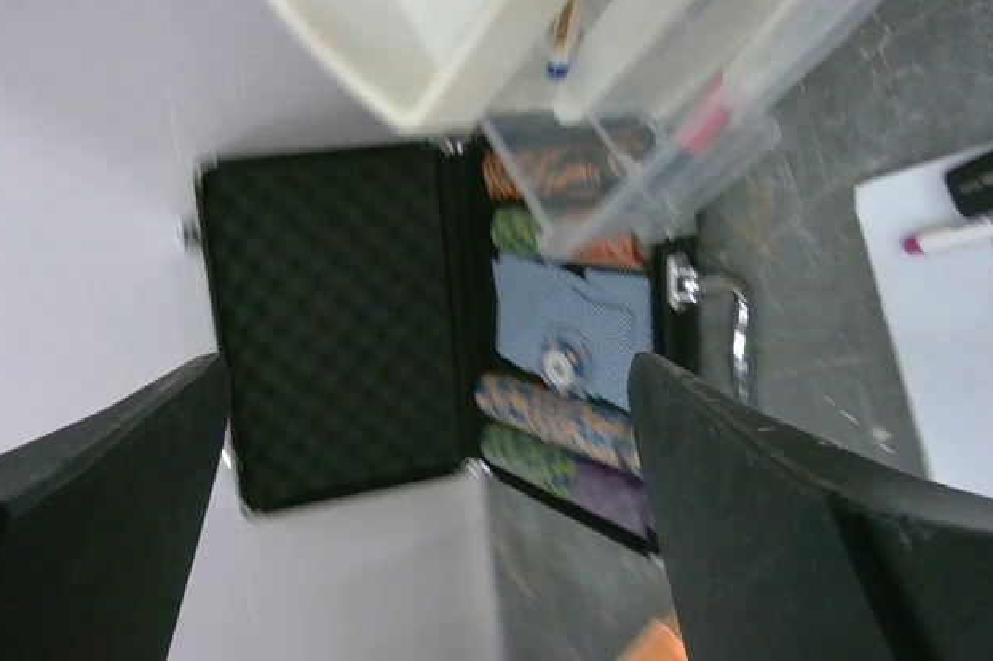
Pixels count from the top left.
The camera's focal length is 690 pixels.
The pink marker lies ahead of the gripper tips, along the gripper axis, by 0.129 metres.
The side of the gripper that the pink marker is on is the right.
